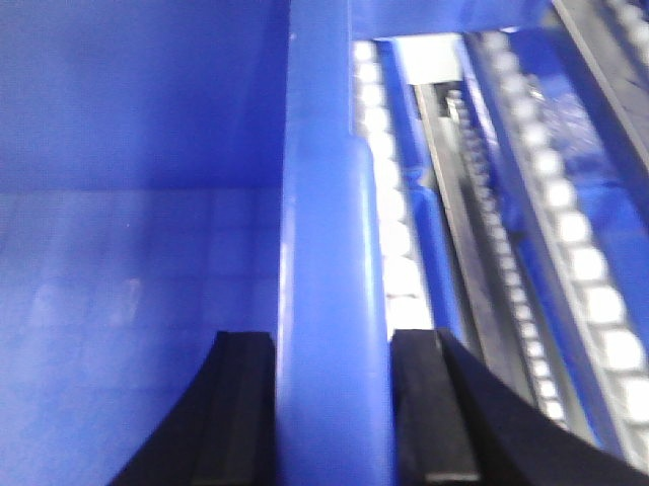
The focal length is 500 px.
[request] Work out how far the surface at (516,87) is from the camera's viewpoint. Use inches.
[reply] about 20.5 inches
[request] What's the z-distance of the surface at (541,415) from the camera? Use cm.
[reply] about 8.0 centimeters
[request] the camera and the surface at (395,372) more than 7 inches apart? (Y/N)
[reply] N
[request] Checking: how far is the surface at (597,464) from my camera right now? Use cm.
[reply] about 6.6 centimeters
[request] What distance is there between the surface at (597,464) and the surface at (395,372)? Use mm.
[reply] about 40 millimeters
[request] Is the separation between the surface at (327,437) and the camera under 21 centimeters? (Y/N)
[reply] Y
